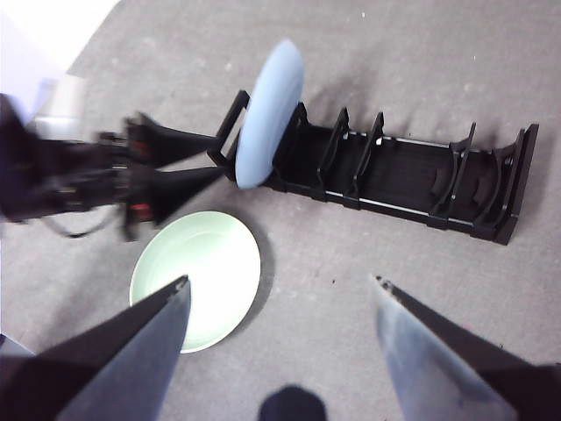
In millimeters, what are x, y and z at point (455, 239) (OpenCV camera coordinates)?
(207, 37, 489)

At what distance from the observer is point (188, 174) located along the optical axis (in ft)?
1.399

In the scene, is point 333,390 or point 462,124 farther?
point 462,124

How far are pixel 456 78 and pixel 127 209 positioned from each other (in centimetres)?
49.2

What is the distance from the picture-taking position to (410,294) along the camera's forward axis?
0.477 metres

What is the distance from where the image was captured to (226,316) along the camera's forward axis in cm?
53.5

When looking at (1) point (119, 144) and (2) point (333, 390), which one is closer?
(1) point (119, 144)

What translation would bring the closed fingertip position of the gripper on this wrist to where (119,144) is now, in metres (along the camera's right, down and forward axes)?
(-0.167, -0.091, 0.261)

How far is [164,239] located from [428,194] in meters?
0.384

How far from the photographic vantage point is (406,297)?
115 millimetres

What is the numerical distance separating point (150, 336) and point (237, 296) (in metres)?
0.456

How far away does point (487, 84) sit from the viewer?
56.8cm

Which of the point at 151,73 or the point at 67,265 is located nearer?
the point at 67,265

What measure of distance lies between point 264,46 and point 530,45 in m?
0.439

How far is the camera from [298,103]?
555mm

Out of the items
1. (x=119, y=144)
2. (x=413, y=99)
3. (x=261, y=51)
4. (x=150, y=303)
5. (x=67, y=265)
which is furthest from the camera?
(x=261, y=51)

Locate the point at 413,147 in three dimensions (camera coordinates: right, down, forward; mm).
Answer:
(173, -85, 546)

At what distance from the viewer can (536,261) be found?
45.1 cm

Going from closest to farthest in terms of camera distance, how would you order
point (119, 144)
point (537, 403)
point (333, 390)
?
point (537, 403) → point (119, 144) → point (333, 390)

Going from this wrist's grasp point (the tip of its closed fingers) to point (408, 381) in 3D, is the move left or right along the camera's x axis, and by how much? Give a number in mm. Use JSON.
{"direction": "right", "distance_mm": 32}

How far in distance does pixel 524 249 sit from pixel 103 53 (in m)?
0.908

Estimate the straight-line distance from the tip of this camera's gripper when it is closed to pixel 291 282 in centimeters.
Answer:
40.2

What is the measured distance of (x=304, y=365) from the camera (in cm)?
47.8

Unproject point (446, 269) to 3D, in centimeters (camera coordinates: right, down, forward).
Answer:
(19.1, 7.3, 47.7)

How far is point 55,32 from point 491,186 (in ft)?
3.063

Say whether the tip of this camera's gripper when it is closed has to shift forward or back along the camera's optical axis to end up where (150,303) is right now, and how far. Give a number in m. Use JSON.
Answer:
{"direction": "back", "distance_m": 0.030}

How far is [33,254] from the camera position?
2.263ft
